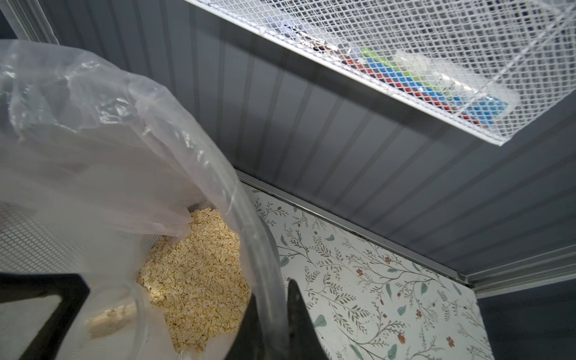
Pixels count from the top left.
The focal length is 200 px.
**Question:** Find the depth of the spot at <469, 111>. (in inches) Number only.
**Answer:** 7.7

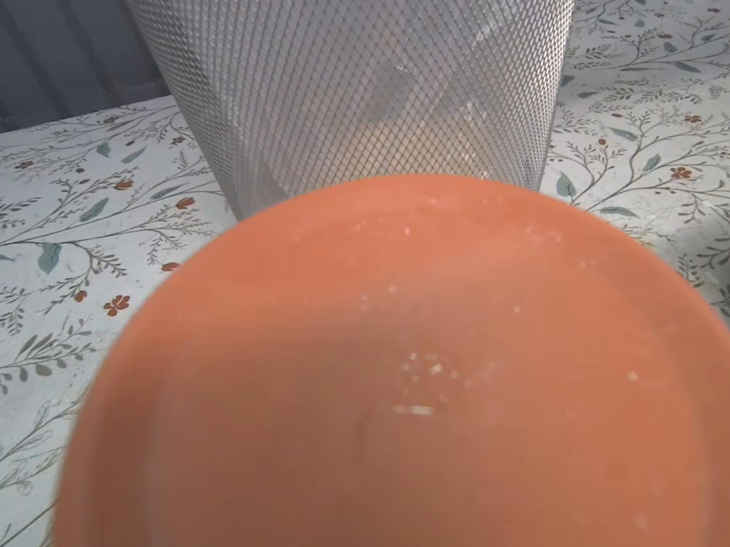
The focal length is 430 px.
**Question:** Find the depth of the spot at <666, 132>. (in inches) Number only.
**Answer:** 13.8

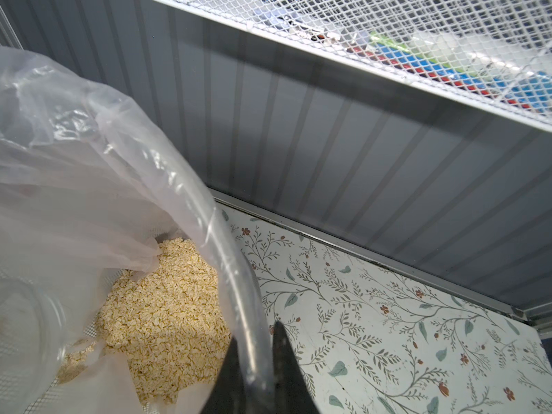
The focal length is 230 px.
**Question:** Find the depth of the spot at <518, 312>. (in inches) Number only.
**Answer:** 20.3

